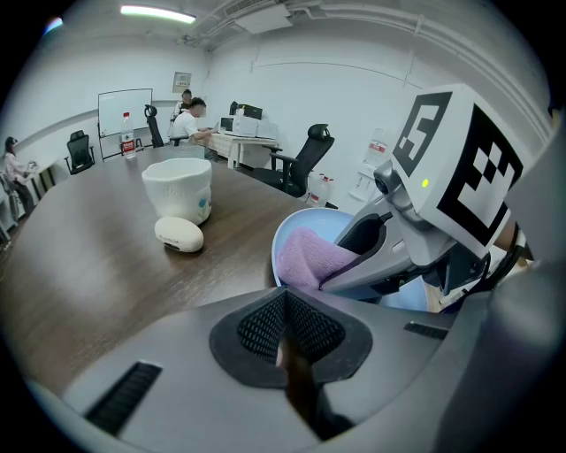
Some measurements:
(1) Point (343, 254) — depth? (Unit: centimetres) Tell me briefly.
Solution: The distance between the lens and point (343, 254) is 13.1 cm.
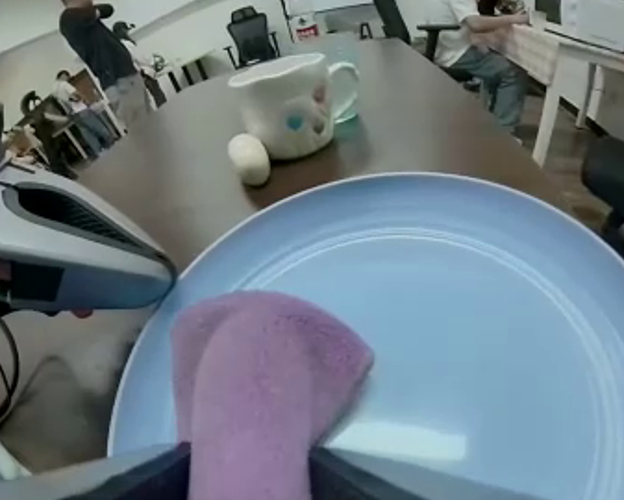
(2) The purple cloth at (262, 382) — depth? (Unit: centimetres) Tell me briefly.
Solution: The distance between the lens and the purple cloth at (262, 382) is 8.3 cm.
